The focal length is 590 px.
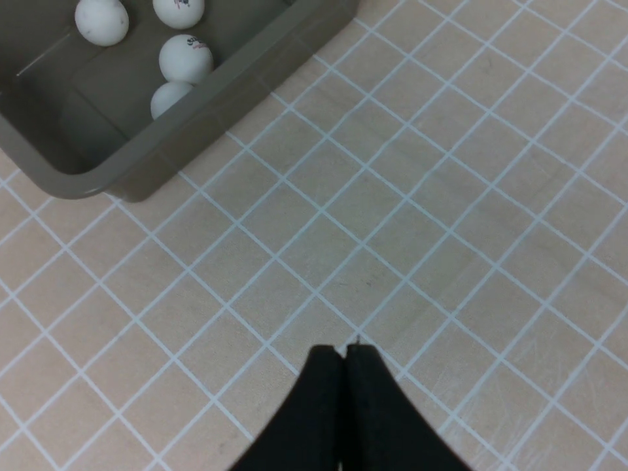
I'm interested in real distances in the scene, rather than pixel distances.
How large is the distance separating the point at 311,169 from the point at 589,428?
0.826ft

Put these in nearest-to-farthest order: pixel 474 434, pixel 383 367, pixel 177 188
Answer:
pixel 383 367 → pixel 474 434 → pixel 177 188

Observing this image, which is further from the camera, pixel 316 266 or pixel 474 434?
pixel 316 266

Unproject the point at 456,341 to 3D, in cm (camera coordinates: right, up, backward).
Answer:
(9.3, -6.9, -38.2)

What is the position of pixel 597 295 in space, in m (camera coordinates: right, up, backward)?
(0.187, -0.040, -0.386)

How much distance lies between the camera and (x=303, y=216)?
0.424 meters

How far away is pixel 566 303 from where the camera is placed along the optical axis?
386 mm

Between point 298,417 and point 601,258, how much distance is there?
14.41 inches

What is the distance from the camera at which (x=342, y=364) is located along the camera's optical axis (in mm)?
105

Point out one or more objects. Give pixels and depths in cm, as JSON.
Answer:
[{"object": "box", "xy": [125, 167], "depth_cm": 34.9}]

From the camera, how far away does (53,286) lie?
1.367 ft

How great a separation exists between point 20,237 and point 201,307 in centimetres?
14.6

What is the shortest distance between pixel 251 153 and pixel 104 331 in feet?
0.538

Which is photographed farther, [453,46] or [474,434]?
[453,46]

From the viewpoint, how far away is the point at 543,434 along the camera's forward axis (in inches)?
14.04

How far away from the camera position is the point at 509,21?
0.477m

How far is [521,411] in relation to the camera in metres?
0.363

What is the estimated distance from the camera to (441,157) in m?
0.434
